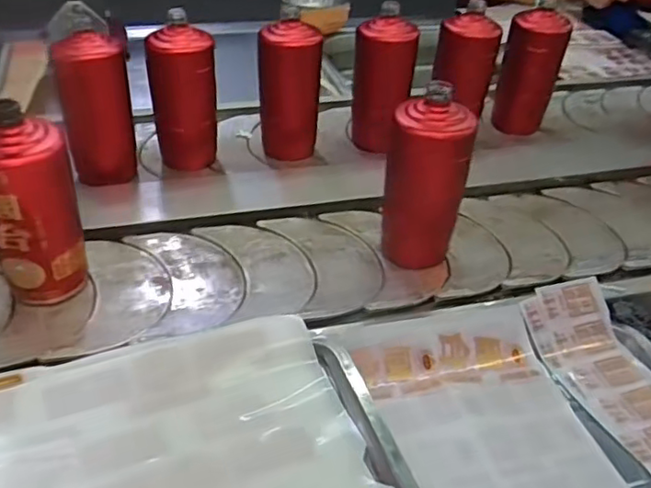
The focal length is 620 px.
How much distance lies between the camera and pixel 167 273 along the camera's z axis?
647 mm

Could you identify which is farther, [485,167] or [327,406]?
[485,167]

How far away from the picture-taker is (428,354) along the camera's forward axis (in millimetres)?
582

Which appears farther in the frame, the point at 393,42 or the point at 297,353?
the point at 393,42

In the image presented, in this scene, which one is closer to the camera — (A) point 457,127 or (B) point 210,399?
(B) point 210,399

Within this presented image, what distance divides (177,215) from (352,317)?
25.3 cm

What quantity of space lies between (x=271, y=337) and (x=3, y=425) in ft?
0.703

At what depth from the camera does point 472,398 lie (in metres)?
0.564

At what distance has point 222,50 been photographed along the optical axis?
3.895 ft

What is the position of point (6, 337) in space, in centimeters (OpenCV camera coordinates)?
(-29.5, 8.7, 55.7)

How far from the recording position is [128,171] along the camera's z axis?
0.777 meters

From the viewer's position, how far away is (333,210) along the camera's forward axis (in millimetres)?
757

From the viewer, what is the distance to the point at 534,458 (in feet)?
1.701

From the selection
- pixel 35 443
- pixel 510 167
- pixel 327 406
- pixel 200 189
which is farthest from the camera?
pixel 510 167

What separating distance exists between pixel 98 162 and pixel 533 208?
0.552 meters

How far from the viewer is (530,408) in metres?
0.558

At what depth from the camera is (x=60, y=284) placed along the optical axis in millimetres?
592

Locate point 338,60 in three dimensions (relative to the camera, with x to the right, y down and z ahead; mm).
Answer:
(26, -370, 1245)

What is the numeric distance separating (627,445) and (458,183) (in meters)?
0.278

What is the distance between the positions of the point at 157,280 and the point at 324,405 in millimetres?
246

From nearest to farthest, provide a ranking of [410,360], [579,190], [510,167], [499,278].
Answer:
1. [410,360]
2. [499,278]
3. [579,190]
4. [510,167]

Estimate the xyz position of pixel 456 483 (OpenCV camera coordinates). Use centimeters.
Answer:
(10.3, 18.9, 48.7)

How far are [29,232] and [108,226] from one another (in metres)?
0.168
